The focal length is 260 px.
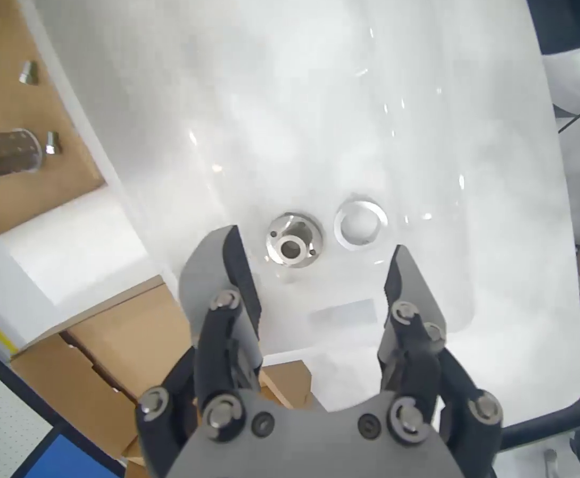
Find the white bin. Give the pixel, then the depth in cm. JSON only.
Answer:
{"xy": [447, 125], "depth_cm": 20.1}

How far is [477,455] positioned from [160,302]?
32.7 centimetres

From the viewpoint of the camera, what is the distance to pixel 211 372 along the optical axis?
7.1 centimetres

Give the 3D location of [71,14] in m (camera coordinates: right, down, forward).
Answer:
(-0.147, -0.151, 0.164)

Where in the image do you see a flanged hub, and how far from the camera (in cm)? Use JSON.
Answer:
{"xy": [292, 245], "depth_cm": 24.8}

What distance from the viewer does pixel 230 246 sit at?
0.397 ft

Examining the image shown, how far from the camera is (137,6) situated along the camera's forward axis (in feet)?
0.666

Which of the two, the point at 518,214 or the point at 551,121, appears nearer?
the point at 551,121

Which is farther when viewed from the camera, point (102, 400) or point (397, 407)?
point (102, 400)

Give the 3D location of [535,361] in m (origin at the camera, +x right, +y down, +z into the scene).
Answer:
(0.299, 0.150, 0.270)

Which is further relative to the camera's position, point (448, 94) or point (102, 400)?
point (102, 400)

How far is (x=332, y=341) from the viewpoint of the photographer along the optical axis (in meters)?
0.294

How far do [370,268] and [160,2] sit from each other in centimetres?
29.3

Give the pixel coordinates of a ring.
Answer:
(359, 223)

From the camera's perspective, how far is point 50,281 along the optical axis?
12.72 inches

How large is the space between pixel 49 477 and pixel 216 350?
6.732 feet

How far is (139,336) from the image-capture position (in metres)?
0.336

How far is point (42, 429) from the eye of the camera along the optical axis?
1276mm

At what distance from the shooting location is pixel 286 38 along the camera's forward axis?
19.8 centimetres

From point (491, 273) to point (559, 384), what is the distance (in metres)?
0.217
